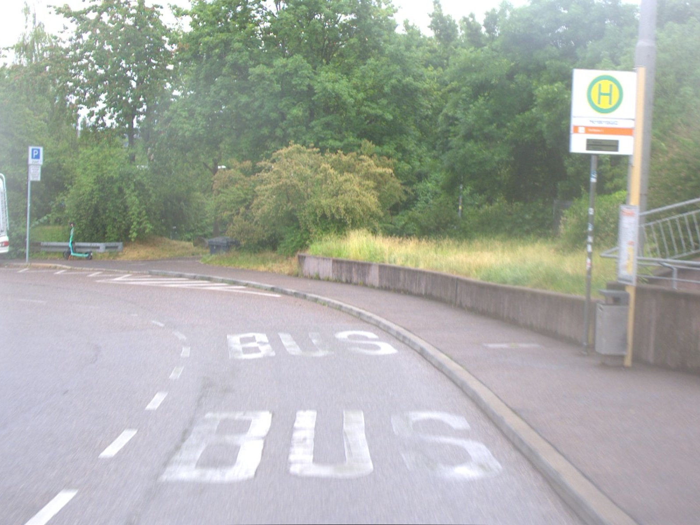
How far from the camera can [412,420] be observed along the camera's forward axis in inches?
514

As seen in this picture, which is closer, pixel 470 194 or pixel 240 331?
pixel 240 331

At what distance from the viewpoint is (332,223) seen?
41.1 m

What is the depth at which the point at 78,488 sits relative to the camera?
9384mm

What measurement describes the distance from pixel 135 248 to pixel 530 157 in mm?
14729

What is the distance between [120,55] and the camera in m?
51.1

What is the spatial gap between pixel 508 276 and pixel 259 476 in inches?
620

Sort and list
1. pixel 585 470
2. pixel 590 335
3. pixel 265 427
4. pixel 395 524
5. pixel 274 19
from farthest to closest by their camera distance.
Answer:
pixel 274 19
pixel 590 335
pixel 265 427
pixel 585 470
pixel 395 524

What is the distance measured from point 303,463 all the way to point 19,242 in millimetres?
39174

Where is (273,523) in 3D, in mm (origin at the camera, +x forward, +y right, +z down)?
(8200, -416, 1416)

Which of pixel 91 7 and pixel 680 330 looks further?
pixel 91 7

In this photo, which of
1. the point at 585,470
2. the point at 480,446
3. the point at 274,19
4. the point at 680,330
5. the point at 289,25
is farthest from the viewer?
the point at 274,19

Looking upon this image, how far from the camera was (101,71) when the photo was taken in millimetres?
52305

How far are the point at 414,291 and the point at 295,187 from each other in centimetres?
969

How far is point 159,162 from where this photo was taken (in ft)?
167

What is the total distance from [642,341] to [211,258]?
29469 mm

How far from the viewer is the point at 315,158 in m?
42.9

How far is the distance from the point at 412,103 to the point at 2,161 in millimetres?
14878

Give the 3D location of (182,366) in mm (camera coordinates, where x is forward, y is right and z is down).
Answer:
(18366, -2050, 1268)

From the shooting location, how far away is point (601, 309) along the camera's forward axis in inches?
741

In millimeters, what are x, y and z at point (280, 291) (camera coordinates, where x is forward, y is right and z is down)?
(33646, -1562, 640)

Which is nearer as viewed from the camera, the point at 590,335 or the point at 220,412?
the point at 220,412

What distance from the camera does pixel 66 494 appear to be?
30.2ft
